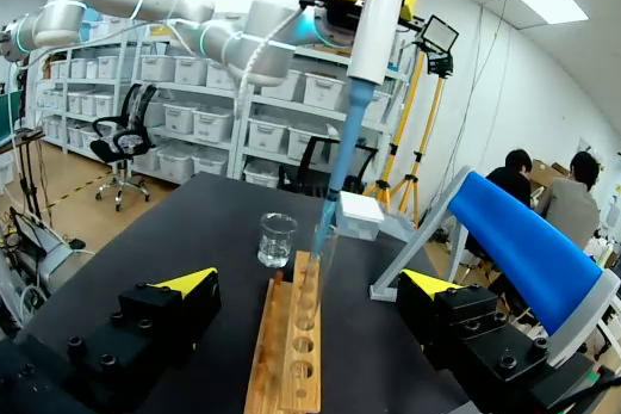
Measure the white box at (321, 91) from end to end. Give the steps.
Actual size ~ 25.2 cm
Opposite edges: (305, 87), (339, 96)
Apparent size = sqrt((339 - 305)**2 + (96 - 87)**2) = 35 px
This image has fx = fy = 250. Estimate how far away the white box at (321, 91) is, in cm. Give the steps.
Depth = focal length * actual size / apparent size = 250 * 25.2 / 35 = 180.0 cm
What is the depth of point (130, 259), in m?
0.344
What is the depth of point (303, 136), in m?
1.808
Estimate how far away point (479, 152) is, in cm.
228.3
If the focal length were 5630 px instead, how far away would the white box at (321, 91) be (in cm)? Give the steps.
Depth = focal length * actual size / apparent size = 5630 * 25.2 / 35 = 4053.6 cm
